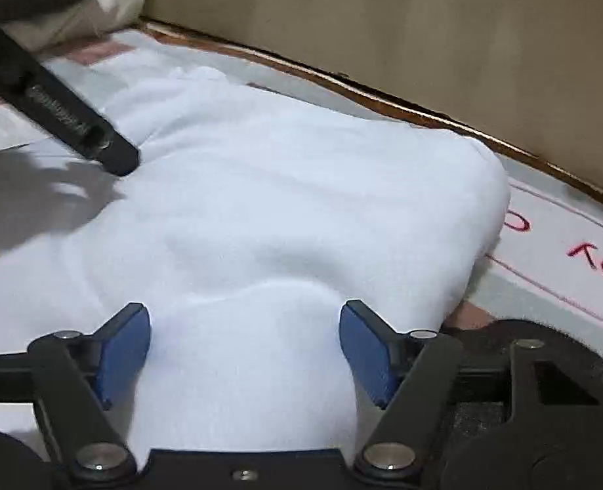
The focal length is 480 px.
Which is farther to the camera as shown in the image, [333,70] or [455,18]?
[333,70]

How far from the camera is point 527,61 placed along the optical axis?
32.7 centimetres

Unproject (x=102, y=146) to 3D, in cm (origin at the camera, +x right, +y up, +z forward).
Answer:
(-8.4, 4.1, 19.2)

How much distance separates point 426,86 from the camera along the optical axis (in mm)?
383

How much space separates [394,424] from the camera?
0.221 feet

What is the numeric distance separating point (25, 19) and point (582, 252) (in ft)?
1.489

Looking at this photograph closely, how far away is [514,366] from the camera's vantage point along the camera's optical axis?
0.083 m

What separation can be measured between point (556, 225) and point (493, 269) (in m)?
0.071

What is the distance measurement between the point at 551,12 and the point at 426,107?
0.447 ft

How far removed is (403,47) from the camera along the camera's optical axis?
0.374m

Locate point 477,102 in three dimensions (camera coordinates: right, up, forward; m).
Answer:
(0.145, 0.112, 0.367)

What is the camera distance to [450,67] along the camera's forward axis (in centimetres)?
36.3

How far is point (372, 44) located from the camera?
38.7 centimetres

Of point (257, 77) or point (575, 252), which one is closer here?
point (575, 252)

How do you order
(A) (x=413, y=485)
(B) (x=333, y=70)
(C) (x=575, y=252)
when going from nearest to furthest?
1. (A) (x=413, y=485)
2. (C) (x=575, y=252)
3. (B) (x=333, y=70)

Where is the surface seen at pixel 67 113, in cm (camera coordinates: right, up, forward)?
(-9.4, 5.3, 17.5)

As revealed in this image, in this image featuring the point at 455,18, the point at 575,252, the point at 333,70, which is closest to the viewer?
the point at 575,252

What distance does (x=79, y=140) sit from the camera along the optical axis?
0.184 meters

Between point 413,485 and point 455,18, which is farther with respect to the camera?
point 455,18

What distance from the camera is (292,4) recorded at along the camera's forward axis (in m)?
0.403

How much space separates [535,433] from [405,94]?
1.223 ft

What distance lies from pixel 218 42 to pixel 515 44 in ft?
0.917

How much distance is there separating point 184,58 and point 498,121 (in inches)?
10.82
